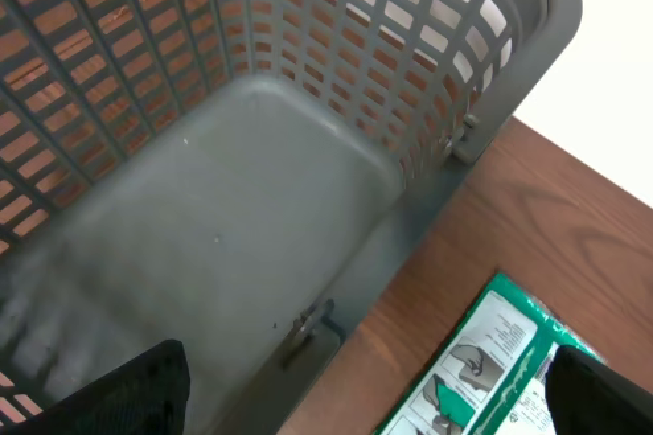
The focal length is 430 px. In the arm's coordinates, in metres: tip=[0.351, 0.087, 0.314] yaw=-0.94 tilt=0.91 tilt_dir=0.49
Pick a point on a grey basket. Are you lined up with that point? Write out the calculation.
Grey basket: at (307, 98)
Where the gripper would land if lowered straight down: (302, 406)
Offset right in the picture ≈ -0.020 m
Offset up in the picture ≈ 0.325 m
Picture right, in the arm's axes = (cos(yaw), sin(yaw)) = (cos(-0.94), sin(-0.94)) = (0.590, -0.808)
Picture up, in the arm's axes = (-sin(yaw), cos(yaw)) = (0.808, 0.590)
Move = offset right · picture right + offset up · picture up = -0.020 · (0.590, -0.808) + 0.325 · (0.808, 0.590) = (0.251, 0.208) m
New position = tip + move = (0.351, 0.087) + (0.251, 0.208) = (0.602, 0.295) m
Length of the move = √(0.251² + 0.208²) = 0.326 m
Lined up (within 0.02 m)? 0.326 ≥ 0.02, so no
